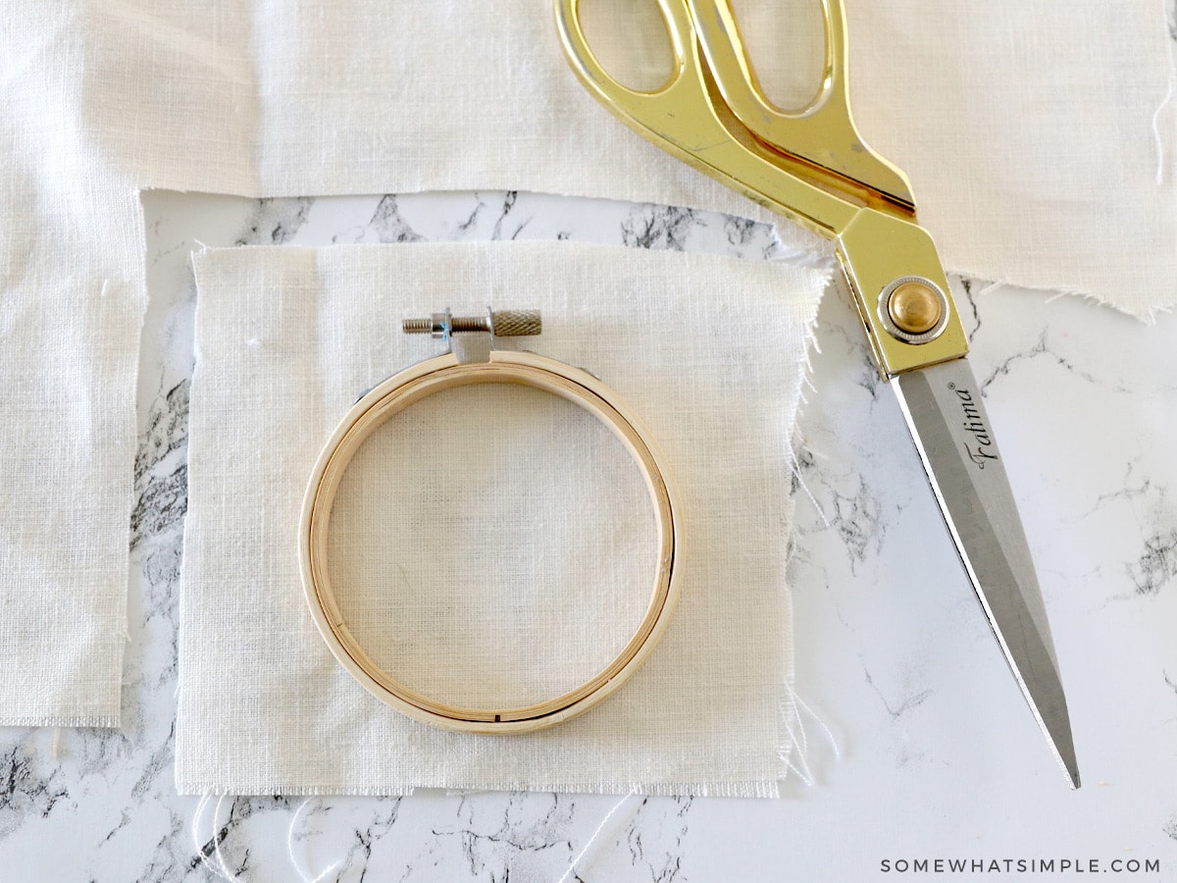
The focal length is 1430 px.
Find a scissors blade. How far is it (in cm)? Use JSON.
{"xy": [988, 535], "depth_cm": 37.4}
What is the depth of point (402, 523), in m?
0.395
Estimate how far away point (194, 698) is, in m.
0.390
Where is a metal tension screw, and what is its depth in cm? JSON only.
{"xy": [478, 324], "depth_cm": 37.8}
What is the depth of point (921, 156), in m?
0.408
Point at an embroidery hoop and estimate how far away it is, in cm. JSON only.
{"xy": [401, 400], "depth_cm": 38.6}
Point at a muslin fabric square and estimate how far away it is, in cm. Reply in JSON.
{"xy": [492, 520], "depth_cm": 39.4}
